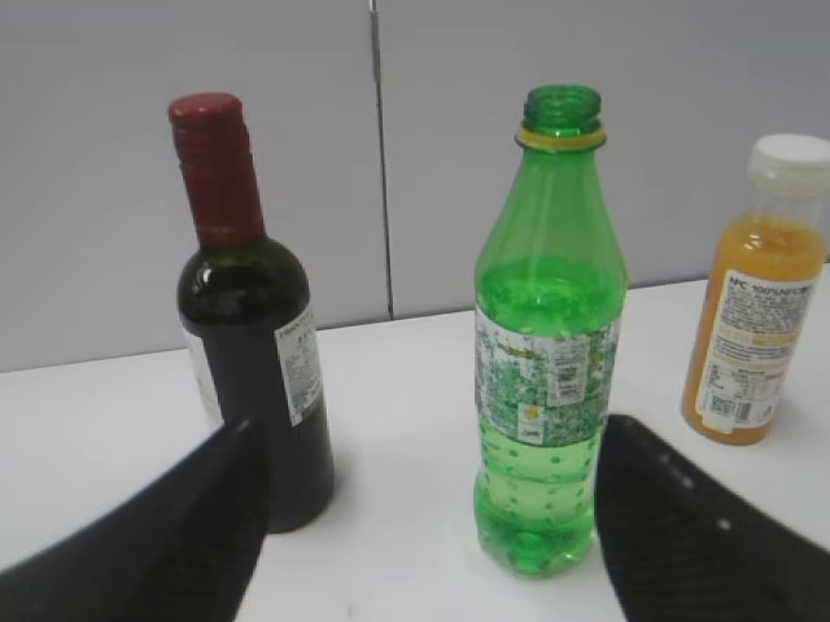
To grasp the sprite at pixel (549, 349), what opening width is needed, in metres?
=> About 0.054 metres.
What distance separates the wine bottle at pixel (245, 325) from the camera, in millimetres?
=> About 270 millimetres.
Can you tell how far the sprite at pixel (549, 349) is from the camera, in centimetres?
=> About 23.6 centimetres.
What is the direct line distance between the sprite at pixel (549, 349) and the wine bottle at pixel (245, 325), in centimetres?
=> About 12.6 centimetres.
